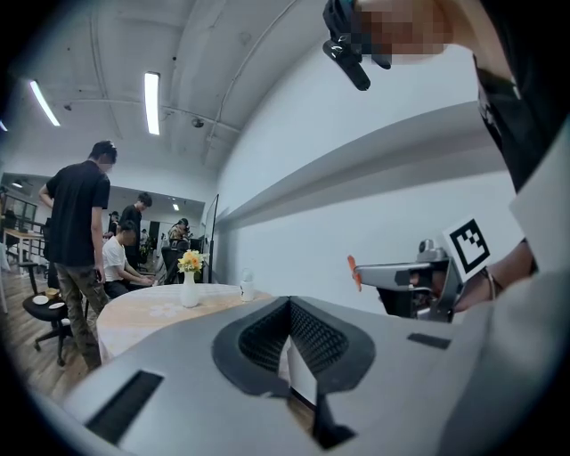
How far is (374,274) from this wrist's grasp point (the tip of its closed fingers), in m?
0.130

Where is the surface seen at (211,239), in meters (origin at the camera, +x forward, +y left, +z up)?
(1.435, 0.867, -0.116)

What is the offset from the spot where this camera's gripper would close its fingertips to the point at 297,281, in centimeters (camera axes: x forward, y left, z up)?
(65.8, -6.1, -26.2)

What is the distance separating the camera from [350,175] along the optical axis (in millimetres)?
589

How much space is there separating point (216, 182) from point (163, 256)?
2340mm

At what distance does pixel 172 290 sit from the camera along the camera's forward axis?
2.415ft

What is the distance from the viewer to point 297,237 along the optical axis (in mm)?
818

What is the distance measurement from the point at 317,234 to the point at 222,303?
2.283ft

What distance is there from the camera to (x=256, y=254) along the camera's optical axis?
3.944 feet

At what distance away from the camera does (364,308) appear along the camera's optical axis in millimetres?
455

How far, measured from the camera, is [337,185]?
638 millimetres

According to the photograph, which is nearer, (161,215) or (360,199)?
(360,199)

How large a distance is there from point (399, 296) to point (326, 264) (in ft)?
1.586

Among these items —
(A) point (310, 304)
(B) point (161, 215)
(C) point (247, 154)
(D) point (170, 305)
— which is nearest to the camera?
(A) point (310, 304)

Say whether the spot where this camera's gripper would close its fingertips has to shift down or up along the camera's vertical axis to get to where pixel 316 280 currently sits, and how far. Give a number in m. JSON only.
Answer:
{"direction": "down", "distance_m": 0.214}

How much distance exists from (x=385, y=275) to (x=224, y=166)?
10.236 ft

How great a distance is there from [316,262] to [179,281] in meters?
1.993

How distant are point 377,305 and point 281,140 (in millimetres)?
1043

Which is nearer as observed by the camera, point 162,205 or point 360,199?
point 360,199

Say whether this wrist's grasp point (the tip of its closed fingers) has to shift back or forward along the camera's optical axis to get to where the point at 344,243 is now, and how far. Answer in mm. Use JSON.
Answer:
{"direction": "forward", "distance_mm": 471}

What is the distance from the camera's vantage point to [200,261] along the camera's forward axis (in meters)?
0.657

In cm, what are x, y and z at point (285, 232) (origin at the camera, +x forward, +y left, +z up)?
(91.7, 0.6, -2.6)

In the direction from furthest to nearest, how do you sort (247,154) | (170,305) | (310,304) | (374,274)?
(247,154)
(170,305)
(374,274)
(310,304)

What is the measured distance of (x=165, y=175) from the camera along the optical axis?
2.490 m

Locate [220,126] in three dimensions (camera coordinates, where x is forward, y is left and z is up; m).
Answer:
(1.822, 1.125, 1.765)

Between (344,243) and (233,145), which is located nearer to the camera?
(344,243)

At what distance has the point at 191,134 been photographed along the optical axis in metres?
2.102
